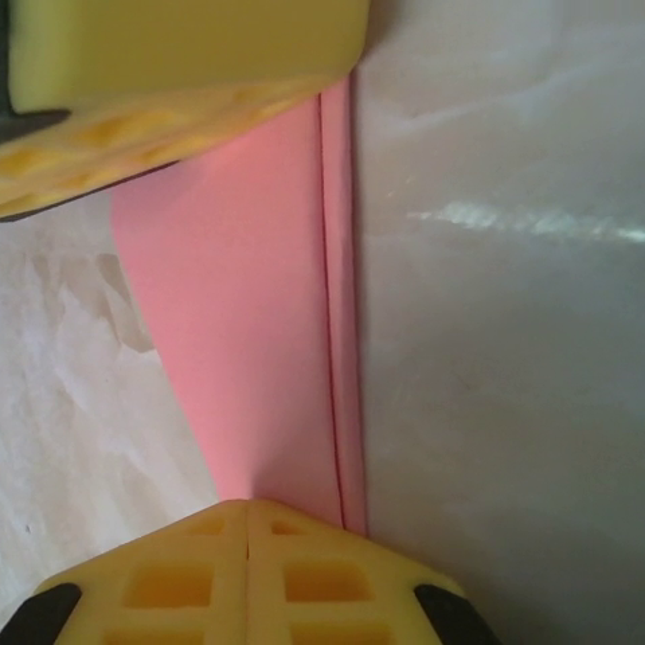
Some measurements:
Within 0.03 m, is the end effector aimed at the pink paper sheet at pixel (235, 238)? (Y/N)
N
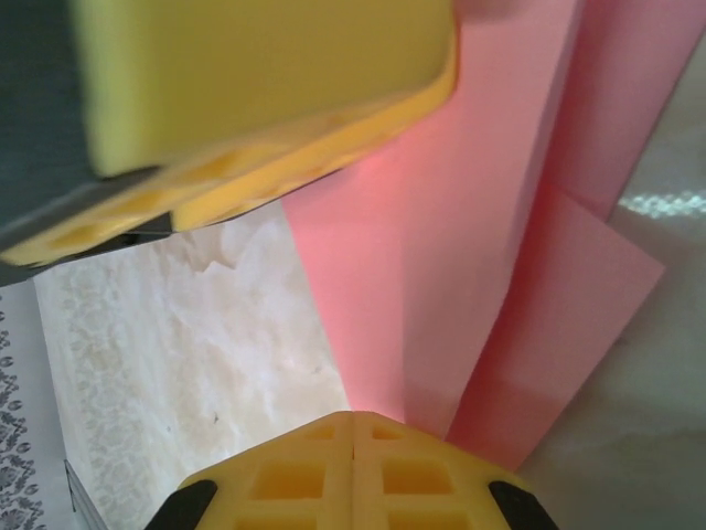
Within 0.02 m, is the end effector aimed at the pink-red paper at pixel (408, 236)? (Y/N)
N
